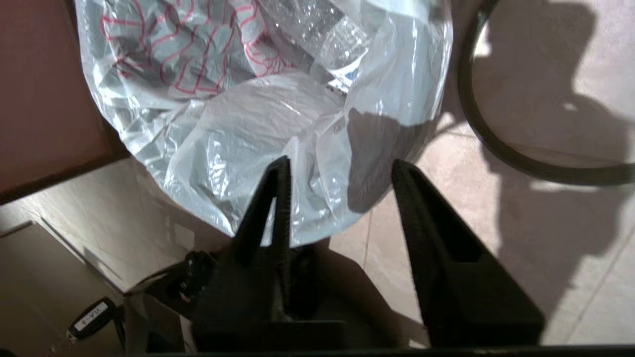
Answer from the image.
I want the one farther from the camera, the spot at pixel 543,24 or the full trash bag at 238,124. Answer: the spot at pixel 543,24
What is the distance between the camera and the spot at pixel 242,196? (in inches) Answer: 10.2 in
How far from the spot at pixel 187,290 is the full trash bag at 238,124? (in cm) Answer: 30.3 cm
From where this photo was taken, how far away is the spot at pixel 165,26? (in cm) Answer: 26.1 cm
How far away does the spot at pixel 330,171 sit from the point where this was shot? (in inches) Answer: 7.7 in
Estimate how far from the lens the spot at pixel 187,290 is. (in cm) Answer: 45.9 cm
